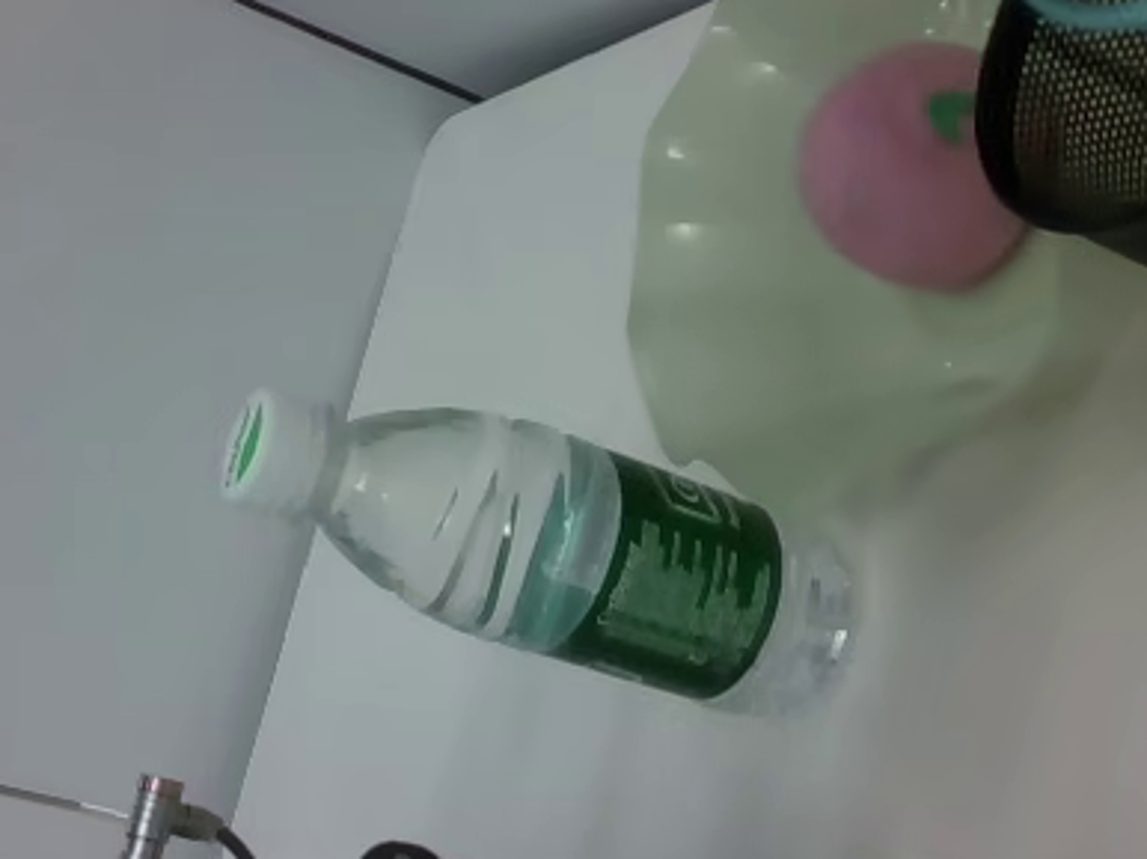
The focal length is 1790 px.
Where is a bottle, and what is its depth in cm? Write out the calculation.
Position in the image: (557, 548)
Opposite edges: (230, 448), (849, 630)
Size in the image = sqrt((849 - 230)^2 + (630 - 448)^2) = 645 px
Actual size ≈ 17.8 cm
Depth = focal length * actual size / size in the image = 1790 * 17.8 / 645 = 49.4 cm
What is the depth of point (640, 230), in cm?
56.0
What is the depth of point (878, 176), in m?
0.48
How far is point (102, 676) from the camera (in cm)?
86.6
